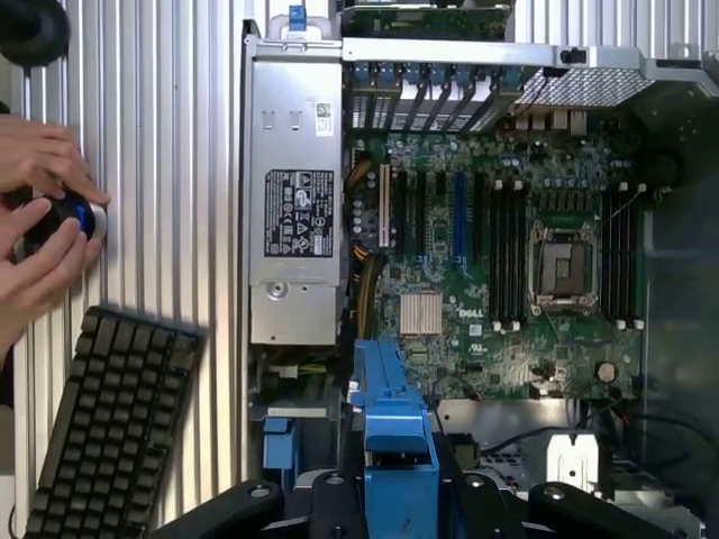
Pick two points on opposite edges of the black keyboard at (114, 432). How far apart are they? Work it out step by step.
Real size ≈ 12.1 cm
Opposite edges: (56, 417), (169, 448)
Size in the image = sqrt((169 - 56)^2 + (448 - 417)^2) = 117 px
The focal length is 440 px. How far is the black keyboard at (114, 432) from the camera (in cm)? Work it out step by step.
Depth = focal length * real size / size in the image = 440 * 12.1 / 117 = 45.5 cm
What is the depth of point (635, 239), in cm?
48.3
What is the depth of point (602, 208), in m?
0.482
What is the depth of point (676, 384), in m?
0.441
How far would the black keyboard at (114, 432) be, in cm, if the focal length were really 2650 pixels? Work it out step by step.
Depth = focal length * real size / size in the image = 2650 * 12.1 / 117 = 274.1 cm
